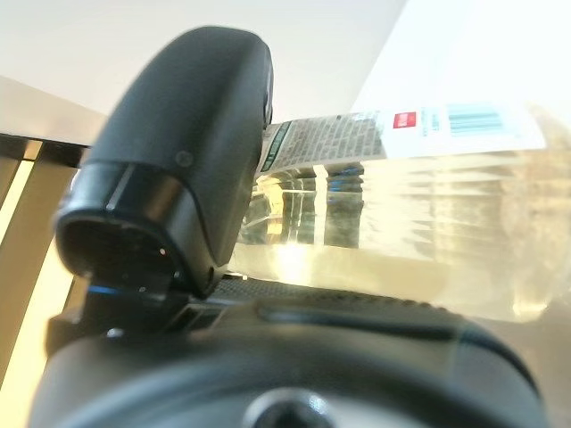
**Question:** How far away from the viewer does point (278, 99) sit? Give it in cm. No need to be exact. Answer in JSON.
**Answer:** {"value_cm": 39}

